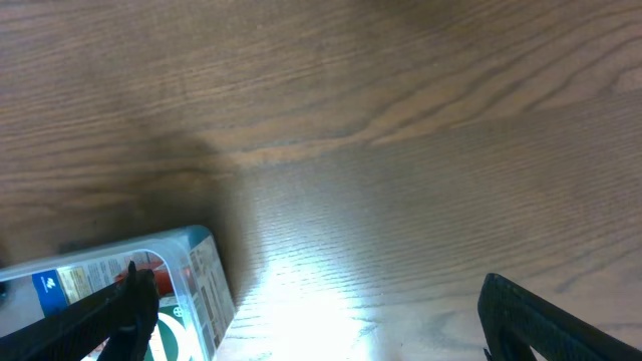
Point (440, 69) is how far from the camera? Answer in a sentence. The distance from the camera to point (440, 69) is 300 mm.
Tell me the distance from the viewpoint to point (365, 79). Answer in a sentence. Seen from the camera, point (365, 79) lies at a depth of 306 mm.
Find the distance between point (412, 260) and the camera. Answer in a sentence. The distance from the camera to point (412, 260) is 322 mm.
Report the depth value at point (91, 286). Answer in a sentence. Measured from the camera, point (91, 286) is 314 mm away.
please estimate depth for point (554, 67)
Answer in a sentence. Relative to the camera, point (554, 67) sits at a depth of 292 mm.
